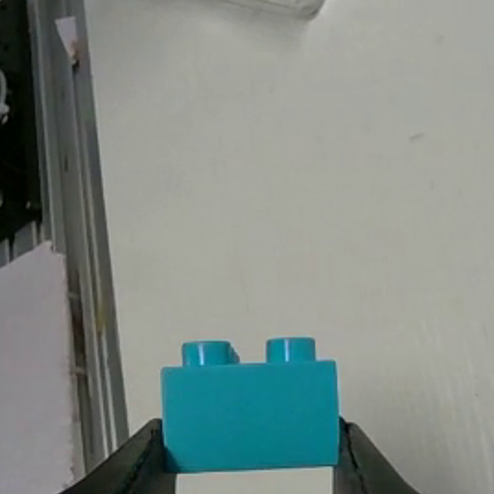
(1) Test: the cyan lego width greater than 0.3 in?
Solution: yes
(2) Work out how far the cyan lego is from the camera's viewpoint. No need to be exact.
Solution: 5 in
